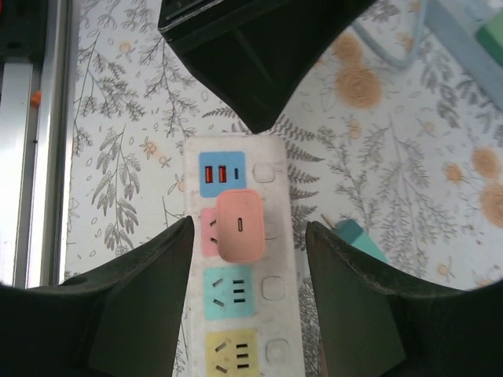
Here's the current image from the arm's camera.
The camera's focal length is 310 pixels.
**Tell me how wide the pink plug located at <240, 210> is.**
2.7 cm.

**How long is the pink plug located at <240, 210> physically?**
4.2 cm.

